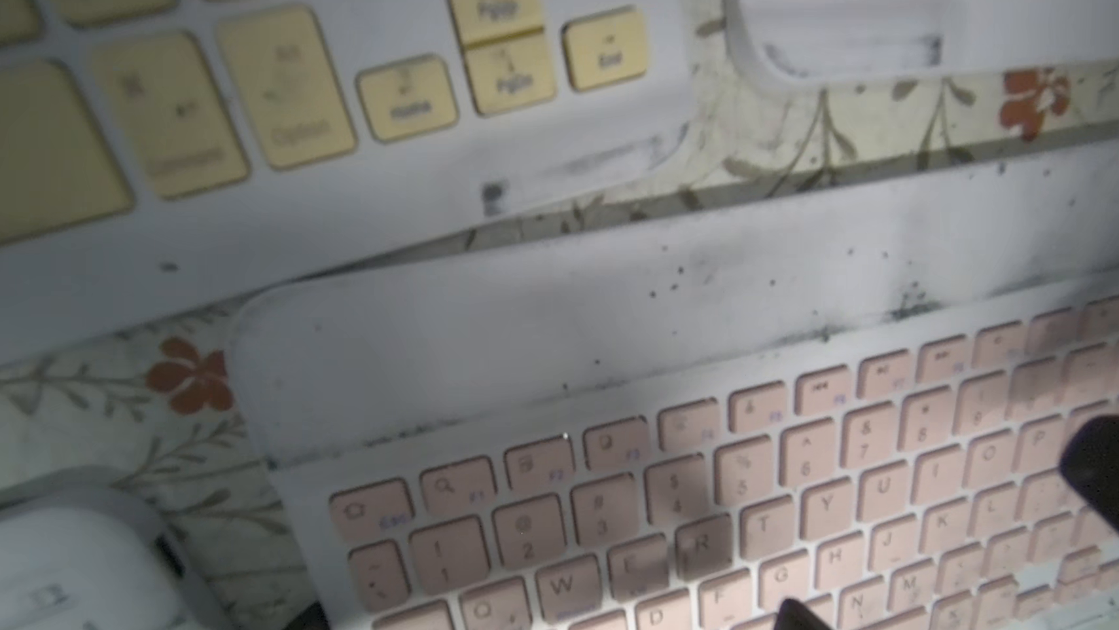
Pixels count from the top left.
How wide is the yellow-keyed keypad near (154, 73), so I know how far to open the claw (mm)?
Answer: 14
